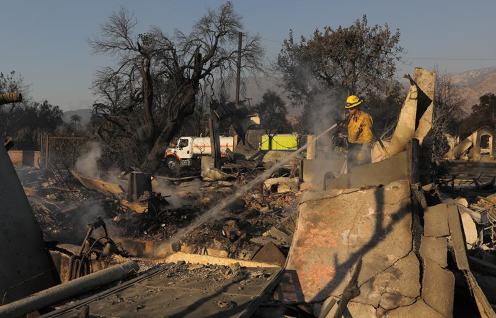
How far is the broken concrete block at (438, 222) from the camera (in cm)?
466.0
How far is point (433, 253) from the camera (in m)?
4.44
